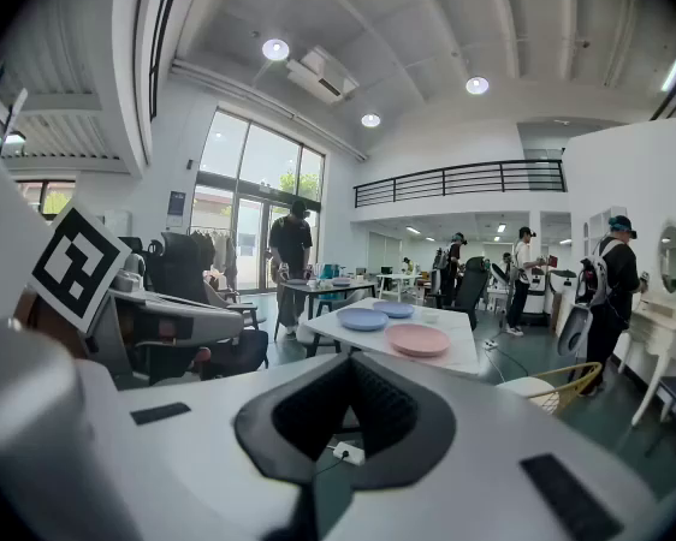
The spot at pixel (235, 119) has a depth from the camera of 10.9 feet.
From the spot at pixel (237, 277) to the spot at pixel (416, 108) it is 23.2 feet.
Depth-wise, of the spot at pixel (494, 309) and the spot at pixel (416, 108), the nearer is the spot at pixel (494, 309).
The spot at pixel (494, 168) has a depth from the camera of 10.2 feet.
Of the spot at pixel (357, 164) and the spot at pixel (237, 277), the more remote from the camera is the spot at pixel (357, 164).
